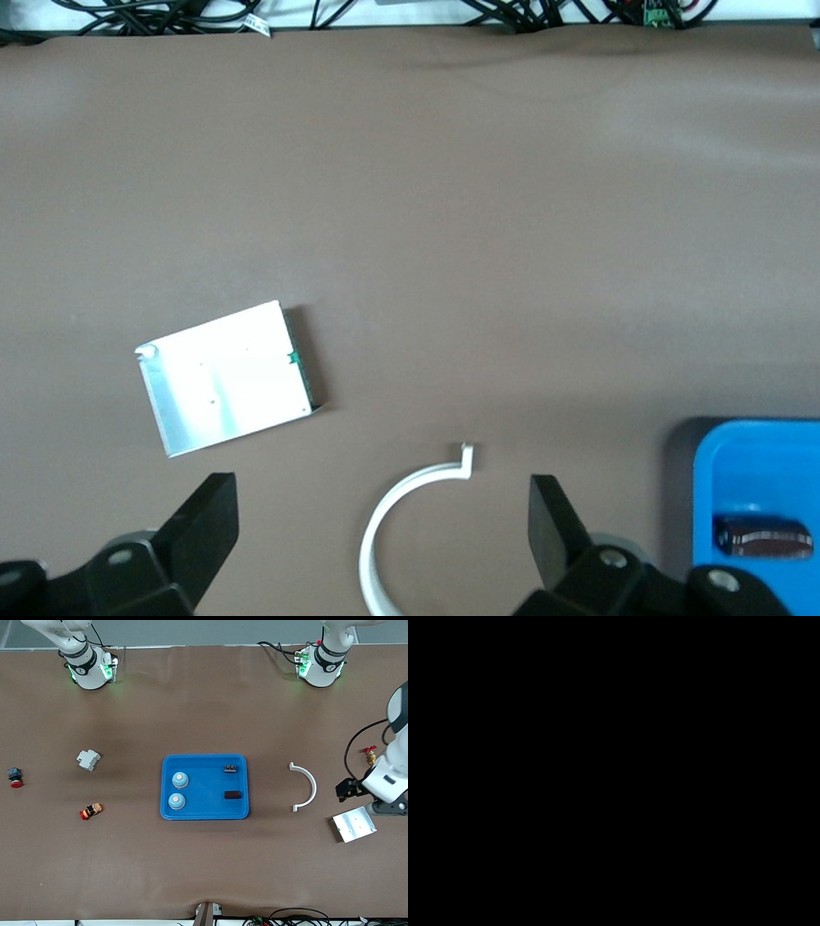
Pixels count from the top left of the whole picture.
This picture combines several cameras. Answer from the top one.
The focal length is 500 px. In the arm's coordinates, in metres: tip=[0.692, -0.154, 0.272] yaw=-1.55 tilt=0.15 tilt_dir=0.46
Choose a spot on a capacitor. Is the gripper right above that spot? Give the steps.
Capacitor: at (763, 535)
Where the gripper would land: (423, 397)
Offset right in the image ~ 0.268 m
Offset up in the image ~ -0.110 m
Image right, in the arm's axes = (cos(yaw), sin(yaw)) = (cos(-1.55), sin(-1.55)) = (0.021, -1.000)
Image up, in the arm's axes = (-sin(yaw), cos(yaw)) = (1.000, 0.021)
Move = offset right * image right + offset up * image up = 0.268 * (0.021, -1.000) + (-0.110) * (1.000, 0.021) = (-0.104, -0.270) m
New position = tip + move = (0.692, -0.154) + (-0.104, -0.270) = (0.588, -0.424) m
Distance to move = sqrt((-0.104)**2 + (-0.270)**2) = 0.289 m
Lined up (within 0.02 m)? 0.289 >= 0.02, so no
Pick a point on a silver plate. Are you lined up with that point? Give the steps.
Silver plate: at (226, 376)
Where the gripper would land: (423, 397)
Offset right in the image ~ -0.162 m
Offset up in the image ~ 0.024 m
Image right, in the arm's axes = (cos(yaw), sin(yaw)) = (cos(-1.55), sin(-1.55)) = (0.021, -1.000)
Image up, in the arm's axes = (-sin(yaw), cos(yaw)) = (1.000, 0.021)
Move = offset right * image right + offset up * image up = -0.162 * (0.021, -1.000) + 0.024 * (1.000, 0.021) = (0.021, 0.163) m
New position = tip + move = (0.692, -0.154) + (0.021, 0.163) = (0.713, 0.009) m
Distance to move = sqrt(0.021**2 + 0.163**2) = 0.164 m
Lined up (within 0.02 m)? 0.164 >= 0.02, so no
